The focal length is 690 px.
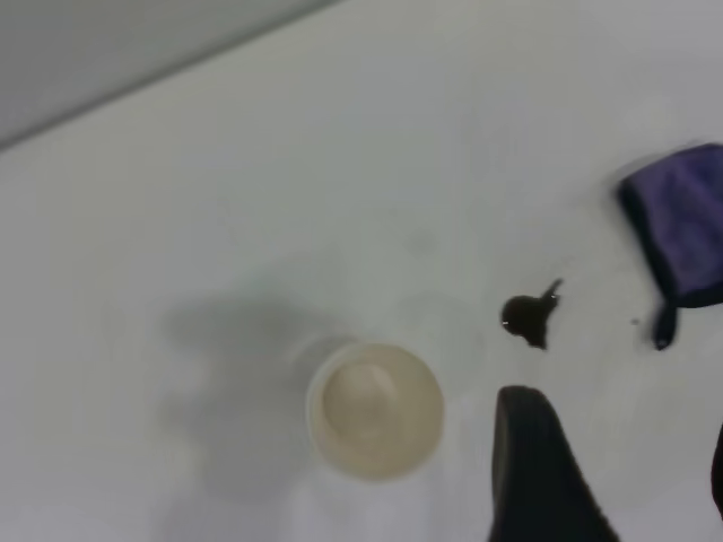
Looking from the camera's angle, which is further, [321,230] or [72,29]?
[321,230]

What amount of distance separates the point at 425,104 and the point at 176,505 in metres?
0.361

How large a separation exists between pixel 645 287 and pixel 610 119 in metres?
0.140

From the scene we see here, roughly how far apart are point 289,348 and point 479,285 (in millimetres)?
157

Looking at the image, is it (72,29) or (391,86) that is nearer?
(72,29)

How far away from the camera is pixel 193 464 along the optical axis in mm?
515

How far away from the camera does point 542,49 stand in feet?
1.862

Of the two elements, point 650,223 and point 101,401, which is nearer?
point 101,401

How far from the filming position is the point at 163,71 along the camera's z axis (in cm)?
53.5

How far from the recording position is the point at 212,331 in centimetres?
52.3

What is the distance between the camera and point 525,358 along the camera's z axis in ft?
1.791

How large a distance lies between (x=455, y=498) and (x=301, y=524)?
0.390 ft

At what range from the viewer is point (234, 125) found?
0.537 meters

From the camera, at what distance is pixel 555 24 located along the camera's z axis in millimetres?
571

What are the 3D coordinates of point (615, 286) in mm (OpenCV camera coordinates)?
(197, 6, 557)

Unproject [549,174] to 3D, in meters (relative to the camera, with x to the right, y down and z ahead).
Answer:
(0.145, -0.085, 0.560)

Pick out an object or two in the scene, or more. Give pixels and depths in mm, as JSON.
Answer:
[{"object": "stain", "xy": [529, 318], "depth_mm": 548}, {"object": "cup", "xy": [375, 409], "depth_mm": 481}]

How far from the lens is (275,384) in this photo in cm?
52.5
